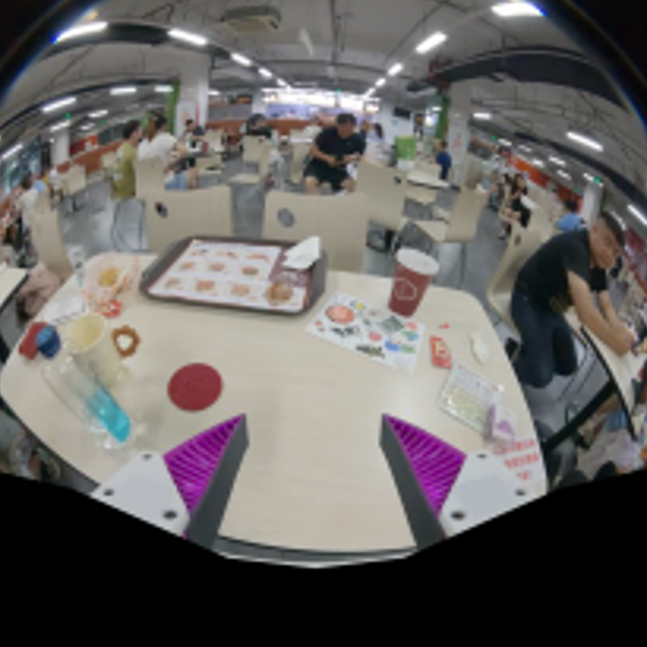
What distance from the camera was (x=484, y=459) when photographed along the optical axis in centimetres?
8.5

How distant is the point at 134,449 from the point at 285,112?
24.747 ft

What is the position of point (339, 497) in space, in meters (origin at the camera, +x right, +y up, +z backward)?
(0.021, -0.219, -0.297)

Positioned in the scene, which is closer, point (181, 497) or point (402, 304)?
point (181, 497)

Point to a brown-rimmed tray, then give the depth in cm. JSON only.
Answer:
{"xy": [228, 276], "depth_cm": 60.2}

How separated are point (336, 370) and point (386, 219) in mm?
1542

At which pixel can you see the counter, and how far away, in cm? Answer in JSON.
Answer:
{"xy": [295, 392], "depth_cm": 41.0}

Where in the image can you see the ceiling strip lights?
(430, 42)

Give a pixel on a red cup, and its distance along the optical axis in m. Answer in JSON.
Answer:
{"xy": [411, 285], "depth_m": 0.520}

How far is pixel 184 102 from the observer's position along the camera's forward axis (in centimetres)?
407.0

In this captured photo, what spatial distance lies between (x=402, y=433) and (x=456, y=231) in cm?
195.1

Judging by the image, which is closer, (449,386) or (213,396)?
(213,396)

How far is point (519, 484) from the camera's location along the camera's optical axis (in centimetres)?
6.3

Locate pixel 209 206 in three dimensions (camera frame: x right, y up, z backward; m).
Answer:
(-0.382, 0.393, -0.815)

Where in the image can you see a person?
[553,295]

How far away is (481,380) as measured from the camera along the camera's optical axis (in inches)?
18.17

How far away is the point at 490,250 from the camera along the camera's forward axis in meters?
3.122

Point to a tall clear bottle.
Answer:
(99, 399)

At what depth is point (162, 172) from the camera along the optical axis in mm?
1689

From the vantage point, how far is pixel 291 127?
5495mm

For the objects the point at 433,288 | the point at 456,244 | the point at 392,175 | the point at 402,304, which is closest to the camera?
the point at 402,304

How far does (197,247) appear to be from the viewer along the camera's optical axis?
0.694 meters

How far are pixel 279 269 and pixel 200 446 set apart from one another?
56.8cm
